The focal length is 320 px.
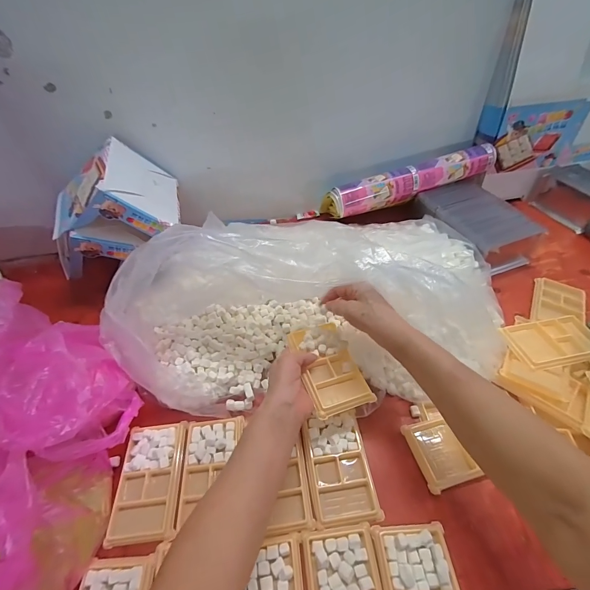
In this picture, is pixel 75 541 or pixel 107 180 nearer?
pixel 75 541

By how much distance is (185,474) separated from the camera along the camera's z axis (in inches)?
16.65

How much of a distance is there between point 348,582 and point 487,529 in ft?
0.577

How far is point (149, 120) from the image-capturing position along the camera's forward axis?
622 millimetres

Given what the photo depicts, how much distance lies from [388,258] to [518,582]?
37.5 centimetres

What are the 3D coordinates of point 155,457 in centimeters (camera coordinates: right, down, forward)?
(-18.8, 22.0, 43.3)

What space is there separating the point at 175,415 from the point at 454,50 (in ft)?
2.999

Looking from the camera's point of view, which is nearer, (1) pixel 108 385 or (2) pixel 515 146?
(1) pixel 108 385

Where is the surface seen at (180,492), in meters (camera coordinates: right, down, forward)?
(-0.146, 0.252, 0.409)

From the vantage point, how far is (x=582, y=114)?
2.184 ft

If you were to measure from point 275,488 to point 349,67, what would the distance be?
93.7 centimetres

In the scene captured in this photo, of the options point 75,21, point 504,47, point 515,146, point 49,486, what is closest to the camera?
point 49,486

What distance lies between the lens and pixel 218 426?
1.507 ft

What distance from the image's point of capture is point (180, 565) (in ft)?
0.819

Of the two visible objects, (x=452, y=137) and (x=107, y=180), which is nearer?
(x=107, y=180)

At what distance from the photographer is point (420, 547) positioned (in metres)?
0.356

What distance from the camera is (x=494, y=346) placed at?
493mm

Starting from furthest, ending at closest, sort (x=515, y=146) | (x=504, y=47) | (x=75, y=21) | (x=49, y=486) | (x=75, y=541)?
1. (x=515, y=146)
2. (x=504, y=47)
3. (x=75, y=21)
4. (x=49, y=486)
5. (x=75, y=541)

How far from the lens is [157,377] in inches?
18.38

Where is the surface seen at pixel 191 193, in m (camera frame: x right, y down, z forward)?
(-0.234, -0.229, 0.722)

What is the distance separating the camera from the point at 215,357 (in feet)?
1.687

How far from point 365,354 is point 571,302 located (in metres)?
0.389

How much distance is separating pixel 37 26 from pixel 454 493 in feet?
2.997
